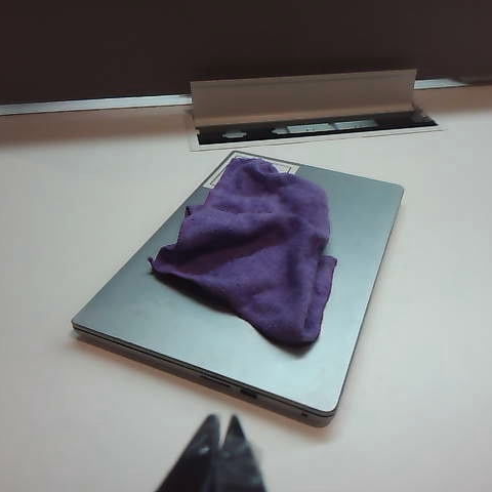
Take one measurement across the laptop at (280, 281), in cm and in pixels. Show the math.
Actual size ~ 22.7 cm
Edge pixels: (147, 241), (366, 308)
Size in pixels = sqrt((366 - 147)**2 + (308 - 241)**2) = 229 px
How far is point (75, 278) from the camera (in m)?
0.459
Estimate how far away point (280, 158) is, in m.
0.666
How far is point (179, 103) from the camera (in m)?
0.790
